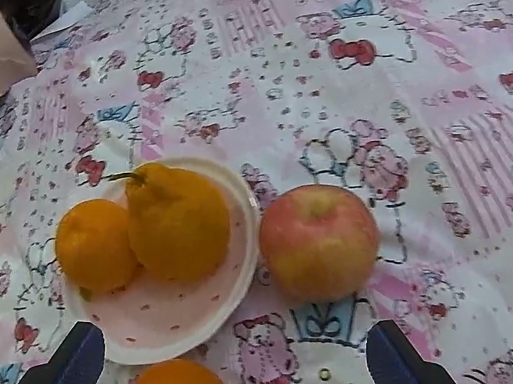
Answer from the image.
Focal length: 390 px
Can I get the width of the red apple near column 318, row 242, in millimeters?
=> 78 millimeters
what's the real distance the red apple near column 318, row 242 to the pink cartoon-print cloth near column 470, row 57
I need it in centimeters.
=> 25.2 centimeters
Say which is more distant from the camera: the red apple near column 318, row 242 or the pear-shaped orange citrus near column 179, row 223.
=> The pear-shaped orange citrus
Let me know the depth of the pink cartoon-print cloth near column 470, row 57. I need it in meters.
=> 0.295 meters
